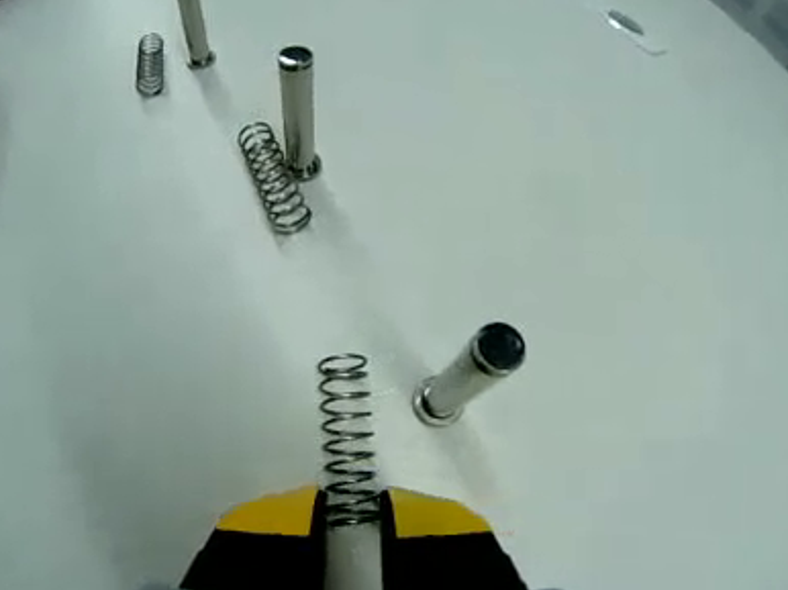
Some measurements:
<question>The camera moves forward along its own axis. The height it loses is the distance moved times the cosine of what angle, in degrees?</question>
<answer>27</answer>
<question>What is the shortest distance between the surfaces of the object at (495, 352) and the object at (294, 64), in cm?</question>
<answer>9</answer>
